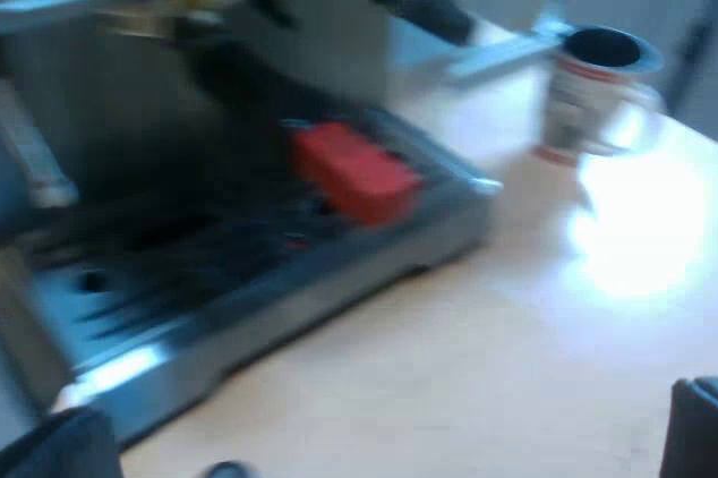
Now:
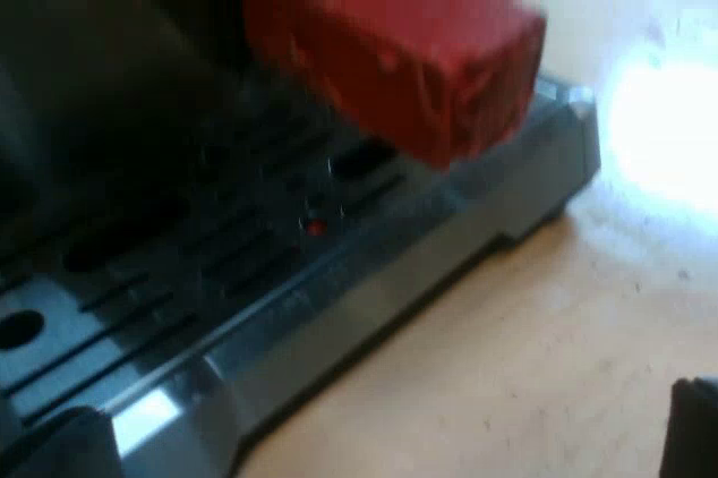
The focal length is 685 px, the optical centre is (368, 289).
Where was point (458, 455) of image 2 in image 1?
[364, 400]
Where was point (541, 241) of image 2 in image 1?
[446, 272]
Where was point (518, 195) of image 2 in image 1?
[433, 238]
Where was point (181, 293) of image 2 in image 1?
[201, 269]
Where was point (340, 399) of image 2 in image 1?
[292, 356]
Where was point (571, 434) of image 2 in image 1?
[438, 397]
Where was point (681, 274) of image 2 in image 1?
[532, 308]
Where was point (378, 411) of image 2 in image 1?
[317, 367]
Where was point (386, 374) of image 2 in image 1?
[325, 344]
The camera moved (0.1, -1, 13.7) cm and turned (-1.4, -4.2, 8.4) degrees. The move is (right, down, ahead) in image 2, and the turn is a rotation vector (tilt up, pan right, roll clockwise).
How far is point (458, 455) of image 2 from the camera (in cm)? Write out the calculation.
Same point in image 1: (364, 400)
Lens distortion: small
Corrected for the turn = (364, 400) rotated by (1.4, 4.2, -8.4) degrees = (429, 379)
Shift in y = 379 - 455 = -76 px
Pixels from centre = 379 - 289 = 90 px
Depth = (focal length * move down - pixels from centre * move ahead) / shift = (685 * (-1) - 90 * 13.7) / (-76) = (-685 - 1233) / (-76) = -1918 / (-76) = 25.2 cm
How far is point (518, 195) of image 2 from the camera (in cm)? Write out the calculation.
Same point in image 1: (433, 238)
Lens distortion: small
Corrected for the turn = (433, 238) rotated by (1.4, 4.2, -8.4) degrees = (475, 208)
Shift in x = 475 - 518 = -43 px
Pixels from centre = 475 - 368 = 107 px
Depth = (focal length * move right - pixels from centre * move ahead) / shift = (685 * 0.1 - 107 * 13.7) / (-43) = (68.5 - 1465.9) / (-43) = -1397.4 / (-43) = 32.5 cm
